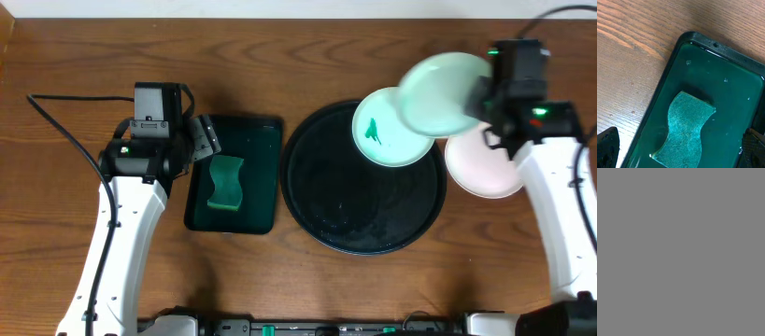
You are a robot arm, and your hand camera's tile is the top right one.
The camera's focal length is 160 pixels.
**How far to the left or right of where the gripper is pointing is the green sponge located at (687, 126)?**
right by 0.4 in

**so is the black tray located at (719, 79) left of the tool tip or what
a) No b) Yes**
a

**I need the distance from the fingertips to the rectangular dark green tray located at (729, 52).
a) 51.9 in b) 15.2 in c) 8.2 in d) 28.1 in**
c

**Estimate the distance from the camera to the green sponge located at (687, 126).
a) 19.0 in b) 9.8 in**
b

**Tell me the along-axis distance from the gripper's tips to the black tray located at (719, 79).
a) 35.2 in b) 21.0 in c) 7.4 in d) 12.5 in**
c

